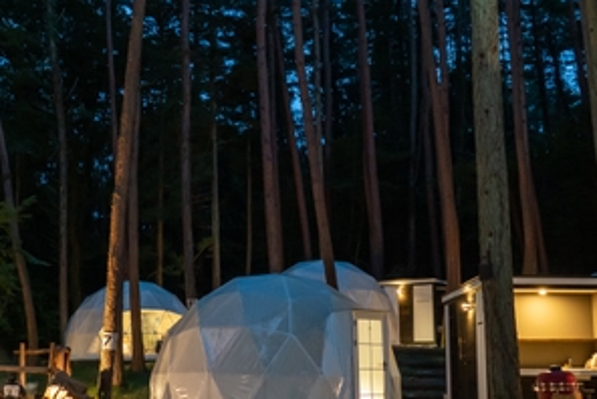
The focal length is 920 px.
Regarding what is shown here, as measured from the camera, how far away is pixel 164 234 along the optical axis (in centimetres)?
3999

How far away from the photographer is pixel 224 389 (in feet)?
53.6

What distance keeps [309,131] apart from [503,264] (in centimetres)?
1071

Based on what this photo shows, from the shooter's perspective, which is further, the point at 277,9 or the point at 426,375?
the point at 277,9

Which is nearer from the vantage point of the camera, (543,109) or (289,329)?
(289,329)

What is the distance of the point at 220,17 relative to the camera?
34.5 m

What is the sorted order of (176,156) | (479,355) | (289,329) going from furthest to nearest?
(176,156) > (479,355) > (289,329)

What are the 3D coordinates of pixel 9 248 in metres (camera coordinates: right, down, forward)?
(-8.84, 1.50, 27.99)

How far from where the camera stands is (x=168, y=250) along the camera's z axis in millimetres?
39262

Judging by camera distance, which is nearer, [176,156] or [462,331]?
[462,331]

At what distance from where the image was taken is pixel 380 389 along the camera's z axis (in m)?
16.7

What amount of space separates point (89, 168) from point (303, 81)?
60.5 feet

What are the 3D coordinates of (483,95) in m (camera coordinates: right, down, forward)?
(2.68, -1.51, 13.48)

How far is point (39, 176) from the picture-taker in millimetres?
38082

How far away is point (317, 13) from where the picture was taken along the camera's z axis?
32.9m

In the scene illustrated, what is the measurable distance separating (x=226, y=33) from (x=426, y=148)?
8.81 metres

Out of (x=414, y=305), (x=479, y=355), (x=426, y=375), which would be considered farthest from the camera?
(x=414, y=305)

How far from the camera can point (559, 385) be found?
45.7 feet

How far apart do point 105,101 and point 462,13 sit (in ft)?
50.0

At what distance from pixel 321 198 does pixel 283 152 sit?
62.3ft

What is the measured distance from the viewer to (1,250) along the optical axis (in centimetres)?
2614

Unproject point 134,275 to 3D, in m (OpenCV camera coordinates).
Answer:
(-4.52, 2.07, 25.25)

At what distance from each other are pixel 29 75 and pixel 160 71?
4.66m
